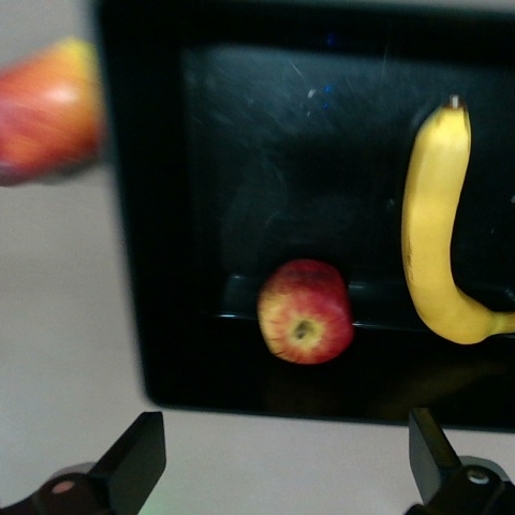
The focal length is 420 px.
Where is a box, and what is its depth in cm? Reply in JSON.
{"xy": [265, 118], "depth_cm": 28.9}
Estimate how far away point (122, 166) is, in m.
0.216
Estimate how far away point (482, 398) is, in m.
0.290
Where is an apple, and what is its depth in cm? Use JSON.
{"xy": [304, 305], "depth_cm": 28.3}
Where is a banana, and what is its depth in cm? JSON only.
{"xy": [439, 158], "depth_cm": 26.5}
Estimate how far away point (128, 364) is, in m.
0.387
